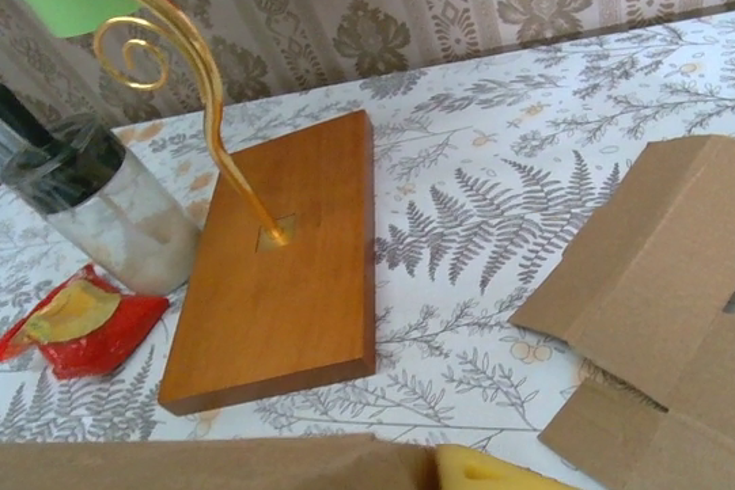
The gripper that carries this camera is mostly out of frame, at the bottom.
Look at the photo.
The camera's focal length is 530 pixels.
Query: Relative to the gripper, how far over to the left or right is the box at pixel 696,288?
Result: right: 4.8 inches
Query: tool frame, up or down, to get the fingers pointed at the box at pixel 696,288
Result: down
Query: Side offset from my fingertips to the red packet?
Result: left: 7.8 inches
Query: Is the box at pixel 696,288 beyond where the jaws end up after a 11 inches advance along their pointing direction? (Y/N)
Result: N
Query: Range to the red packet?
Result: 12.6 inches
